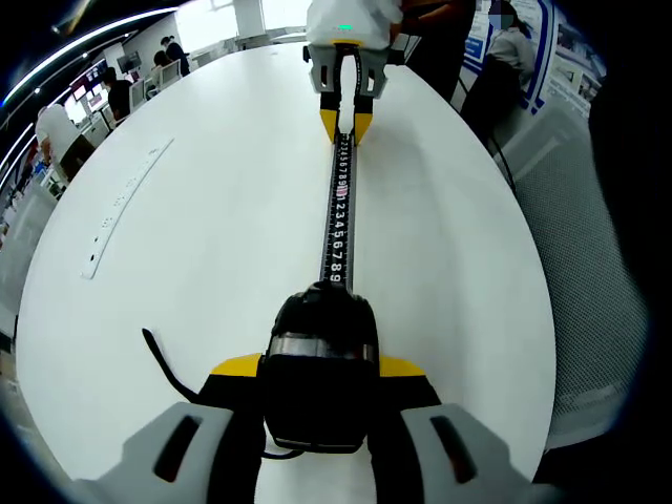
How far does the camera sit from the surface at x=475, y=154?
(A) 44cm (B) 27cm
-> (B)
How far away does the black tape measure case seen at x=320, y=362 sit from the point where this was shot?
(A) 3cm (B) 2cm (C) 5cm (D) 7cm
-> (D)
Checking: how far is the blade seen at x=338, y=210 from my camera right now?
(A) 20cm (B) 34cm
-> (A)
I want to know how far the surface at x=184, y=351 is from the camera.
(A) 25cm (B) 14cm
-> (B)
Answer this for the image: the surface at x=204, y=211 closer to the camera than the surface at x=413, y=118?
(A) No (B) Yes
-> (B)
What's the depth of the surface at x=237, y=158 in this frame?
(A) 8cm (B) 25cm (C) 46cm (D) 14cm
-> (B)
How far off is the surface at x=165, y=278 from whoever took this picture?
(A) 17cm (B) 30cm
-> (A)
